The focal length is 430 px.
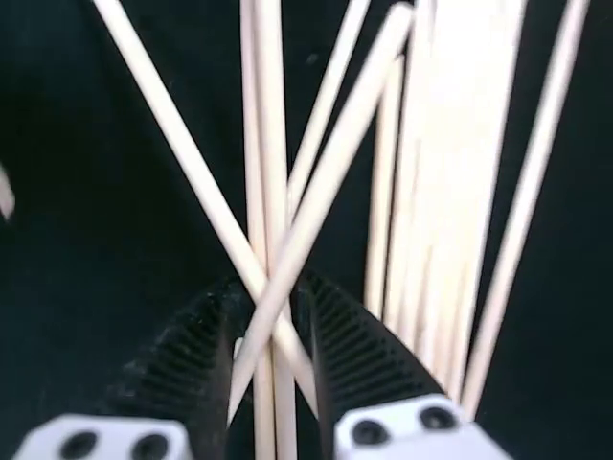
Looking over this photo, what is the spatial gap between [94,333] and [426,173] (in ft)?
0.397

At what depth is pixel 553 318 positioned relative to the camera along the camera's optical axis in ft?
0.502

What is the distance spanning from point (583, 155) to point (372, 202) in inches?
2.93

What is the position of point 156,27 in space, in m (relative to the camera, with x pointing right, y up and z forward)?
(-0.048, 0.062, 0.133)

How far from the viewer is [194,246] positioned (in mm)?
141

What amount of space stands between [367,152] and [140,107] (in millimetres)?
73

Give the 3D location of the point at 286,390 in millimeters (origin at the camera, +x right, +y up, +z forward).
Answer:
(-9, -49, 133)

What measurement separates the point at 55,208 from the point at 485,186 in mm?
140

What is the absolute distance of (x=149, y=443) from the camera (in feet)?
0.239

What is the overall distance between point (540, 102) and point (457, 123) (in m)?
0.029

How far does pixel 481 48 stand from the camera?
0.140m

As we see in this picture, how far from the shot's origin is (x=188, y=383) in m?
0.090

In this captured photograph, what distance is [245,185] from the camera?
0.140m

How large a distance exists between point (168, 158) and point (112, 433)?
0.088 meters

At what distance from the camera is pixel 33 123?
0.438 feet

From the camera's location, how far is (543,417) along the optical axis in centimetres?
15.6

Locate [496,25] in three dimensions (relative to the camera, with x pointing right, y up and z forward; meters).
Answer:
(0.059, 0.066, 0.140)

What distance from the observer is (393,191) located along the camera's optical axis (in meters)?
0.147
